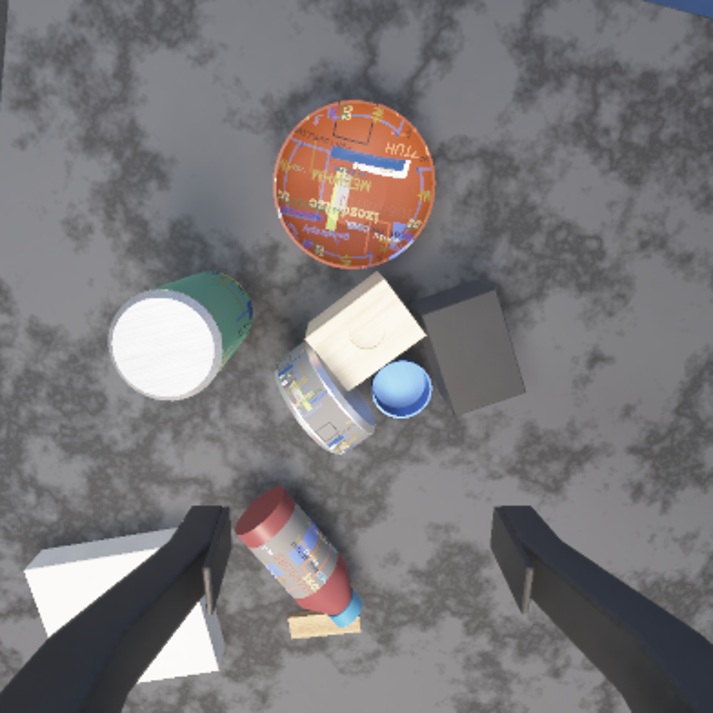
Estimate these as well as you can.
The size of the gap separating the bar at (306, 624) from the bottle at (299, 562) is 0.015 m.
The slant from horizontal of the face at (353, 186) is 0°.
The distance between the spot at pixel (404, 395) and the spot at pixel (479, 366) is 0.080 m.
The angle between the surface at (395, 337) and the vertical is 90°.
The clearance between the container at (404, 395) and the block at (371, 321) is 0.012 m.
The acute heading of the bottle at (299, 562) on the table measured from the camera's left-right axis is 54°.
